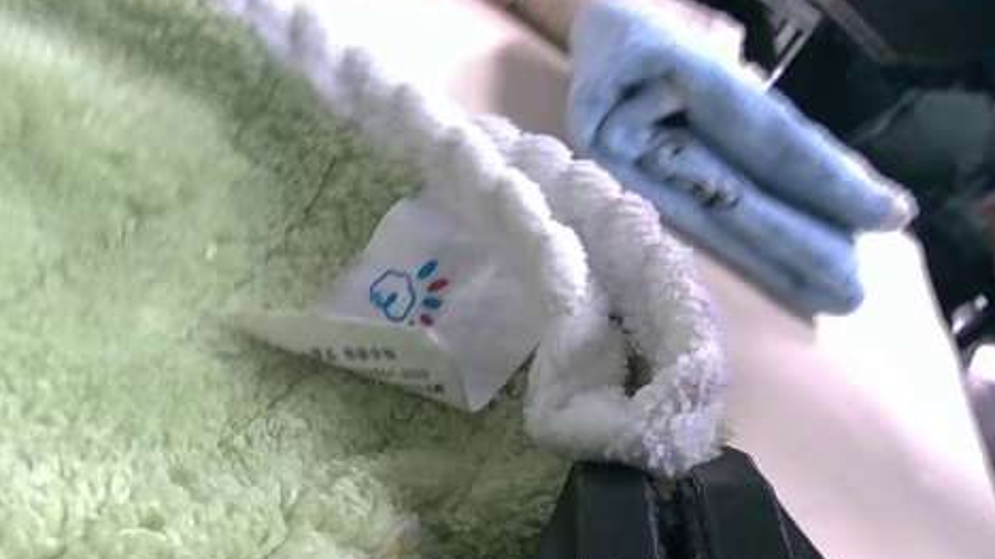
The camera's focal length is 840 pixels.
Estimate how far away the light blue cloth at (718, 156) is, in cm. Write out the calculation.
Real size ≈ 14.9 cm
Opposite edges: (571, 56), (852, 247)
Size in pixels = √((852 - 571)² + (247 - 56)²) = 340 px
Distance = focal length · real size / size in pixels = 840 · 14.9 / 340 = 36.8 cm
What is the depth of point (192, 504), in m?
0.086
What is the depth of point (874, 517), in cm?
28.6
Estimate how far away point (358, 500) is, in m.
0.097
